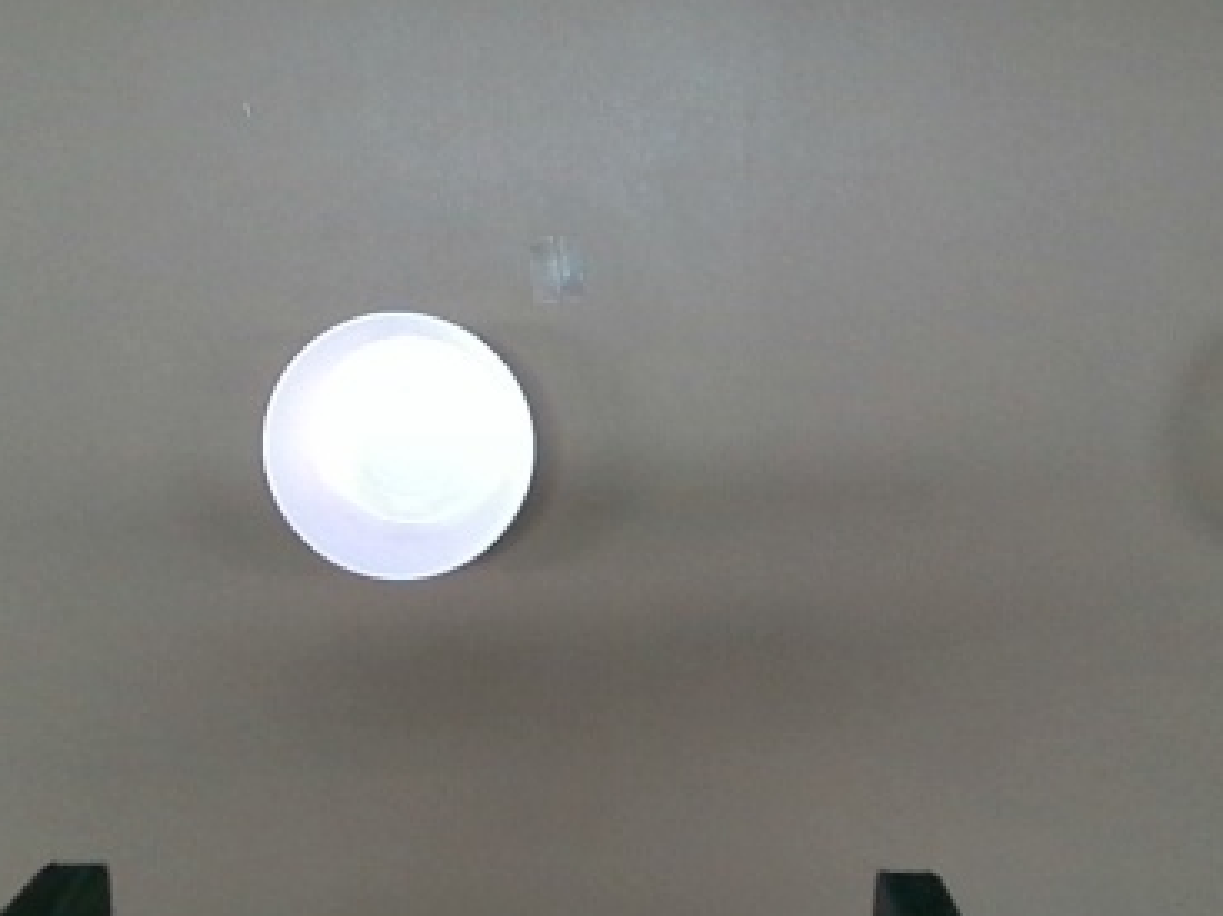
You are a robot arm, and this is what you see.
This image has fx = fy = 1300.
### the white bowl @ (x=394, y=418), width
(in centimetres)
12.1 cm

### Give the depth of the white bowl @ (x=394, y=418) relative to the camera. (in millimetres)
605 mm

